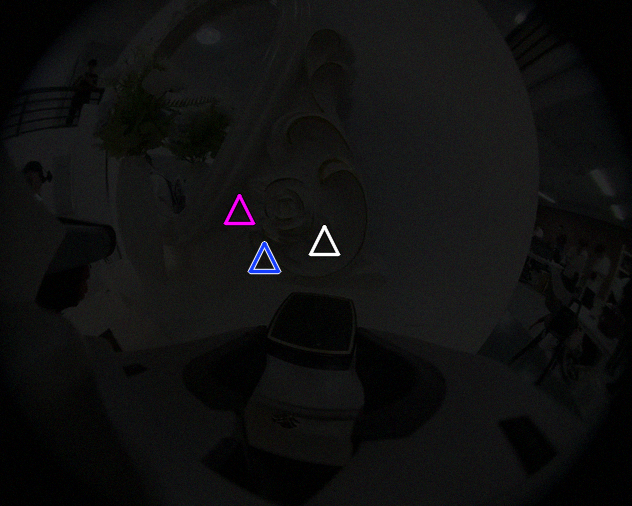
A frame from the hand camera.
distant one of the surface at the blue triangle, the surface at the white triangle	The surface at the blue triangle.
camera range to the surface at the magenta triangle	17.2 centimetres.
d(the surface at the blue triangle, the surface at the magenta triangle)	6.9 centimetres.
